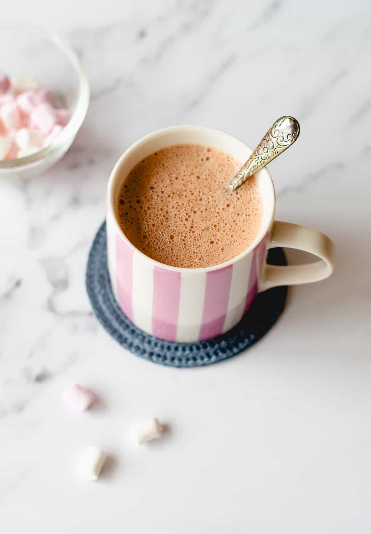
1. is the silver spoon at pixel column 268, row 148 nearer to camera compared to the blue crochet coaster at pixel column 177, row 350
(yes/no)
Yes.
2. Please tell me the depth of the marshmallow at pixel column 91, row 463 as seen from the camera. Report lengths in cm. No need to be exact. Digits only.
55
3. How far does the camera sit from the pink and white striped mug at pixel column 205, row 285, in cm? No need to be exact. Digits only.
51
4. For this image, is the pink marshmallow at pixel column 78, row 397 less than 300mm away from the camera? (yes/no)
No.
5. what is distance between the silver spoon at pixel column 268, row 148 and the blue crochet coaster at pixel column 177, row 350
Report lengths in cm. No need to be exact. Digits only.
14
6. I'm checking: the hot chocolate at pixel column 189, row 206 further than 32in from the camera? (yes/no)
No.
